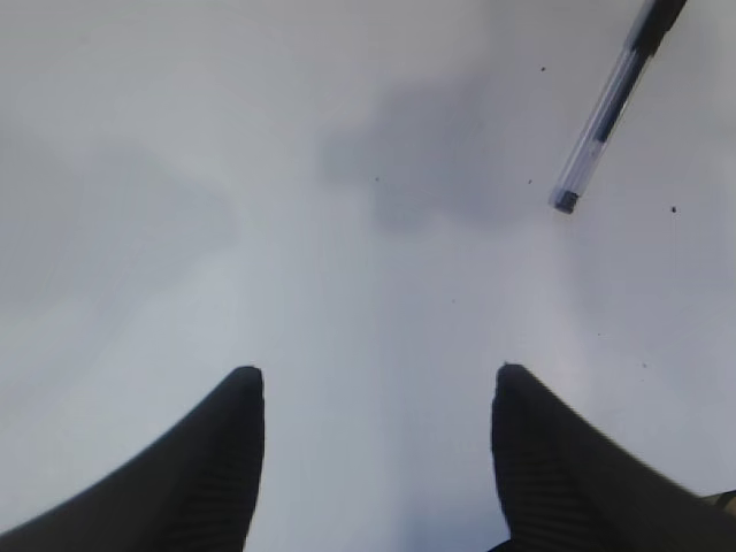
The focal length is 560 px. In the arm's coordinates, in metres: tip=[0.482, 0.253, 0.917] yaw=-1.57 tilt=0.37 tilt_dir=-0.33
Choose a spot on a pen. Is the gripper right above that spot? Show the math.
Pen: at (627, 79)
Going straight down, the gripper lands at: (337, 320)
Gap right in the picture ≈ 0.137 m
Gap up in the picture ≈ 0.114 m
Picture right, in the arm's axes = (cos(yaw), sin(yaw)) = (cos(-1.57), sin(-1.57)) = (0.001, -1.000)
Picture up, in the arm's axes = (-sin(yaw), cos(yaw)) = (1.000, 0.001)
Move = gap right · picture right + gap up · picture up = 0.137 · (0.001, -1.000) + 0.114 · (1.000, 0.001) = (0.114, -0.137) m
New position = tip + move = (0.482, 0.253) + (0.114, -0.137) = (0.596, 0.116) m
Distance to move = √(0.114² + (-0.137)²) = 0.178 m
Lined up (within 0.02 m)? 0.178 ≥ 0.02, so no
